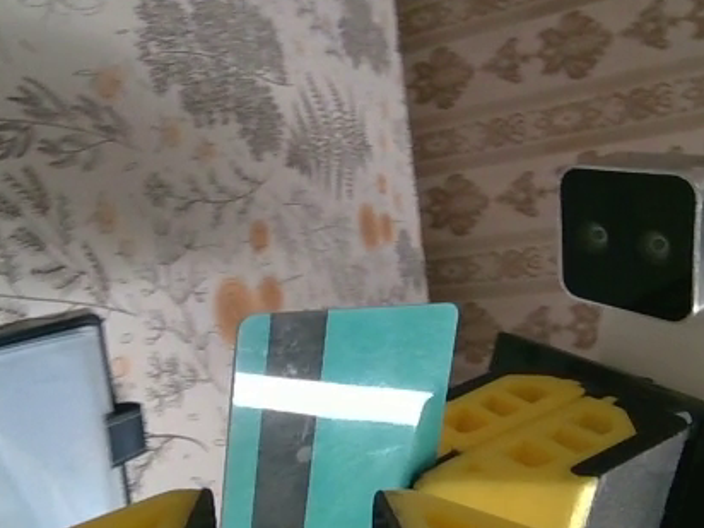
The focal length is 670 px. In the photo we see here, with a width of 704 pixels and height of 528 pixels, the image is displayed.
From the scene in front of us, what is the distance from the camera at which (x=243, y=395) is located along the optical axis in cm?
11.8

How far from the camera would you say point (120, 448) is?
0.885ft

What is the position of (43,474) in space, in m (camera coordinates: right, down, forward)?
(-0.113, 0.077, 0.232)

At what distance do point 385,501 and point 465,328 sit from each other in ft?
2.187

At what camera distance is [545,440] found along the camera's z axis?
0.162 meters

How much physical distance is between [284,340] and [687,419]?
4.38 inches

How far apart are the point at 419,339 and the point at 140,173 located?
219 millimetres

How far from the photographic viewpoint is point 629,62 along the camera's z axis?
0.669 meters

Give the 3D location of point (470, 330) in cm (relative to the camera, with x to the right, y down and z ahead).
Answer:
(12.7, 7.3, 74.1)

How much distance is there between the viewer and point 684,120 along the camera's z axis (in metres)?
0.650

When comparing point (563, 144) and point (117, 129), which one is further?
point (563, 144)

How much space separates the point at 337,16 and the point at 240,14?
0.160m

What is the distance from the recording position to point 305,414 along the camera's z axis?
126mm

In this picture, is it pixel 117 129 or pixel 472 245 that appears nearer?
pixel 117 129

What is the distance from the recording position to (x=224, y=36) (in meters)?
0.396

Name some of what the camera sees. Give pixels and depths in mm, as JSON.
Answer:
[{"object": "teal credit card", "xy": [320, 463], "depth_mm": 130}]

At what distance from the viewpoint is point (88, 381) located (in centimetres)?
25.9
